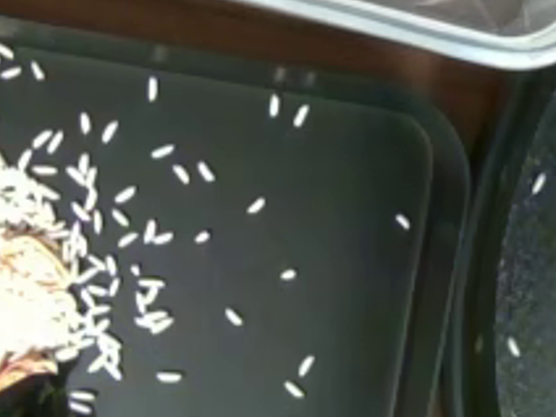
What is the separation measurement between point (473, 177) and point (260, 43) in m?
0.074

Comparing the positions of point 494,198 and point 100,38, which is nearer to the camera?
point 494,198

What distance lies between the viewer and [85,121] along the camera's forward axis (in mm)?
269

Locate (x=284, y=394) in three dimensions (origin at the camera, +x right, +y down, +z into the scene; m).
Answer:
(0.004, 0.056, 0.271)

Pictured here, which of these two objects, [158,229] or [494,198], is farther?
[158,229]

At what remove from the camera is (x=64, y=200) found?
27.3cm

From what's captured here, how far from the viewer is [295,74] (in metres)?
0.255

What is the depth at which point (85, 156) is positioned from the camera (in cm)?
27.0

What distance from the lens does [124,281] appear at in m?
0.274

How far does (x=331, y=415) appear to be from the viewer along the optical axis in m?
0.270

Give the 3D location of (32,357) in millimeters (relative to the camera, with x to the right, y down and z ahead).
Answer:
(-68, 42, 279)

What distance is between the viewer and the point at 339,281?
0.262 metres

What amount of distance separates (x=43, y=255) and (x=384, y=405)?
10.9 centimetres

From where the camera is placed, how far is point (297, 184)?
26.0 cm

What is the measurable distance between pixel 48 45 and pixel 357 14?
14.2 centimetres

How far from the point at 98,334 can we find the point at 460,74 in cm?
13.2

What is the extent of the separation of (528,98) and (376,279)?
71 mm

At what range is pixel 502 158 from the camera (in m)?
0.240

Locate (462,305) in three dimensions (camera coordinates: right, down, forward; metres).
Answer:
(0.055, 0.029, 0.253)

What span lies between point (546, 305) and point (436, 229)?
0.135ft
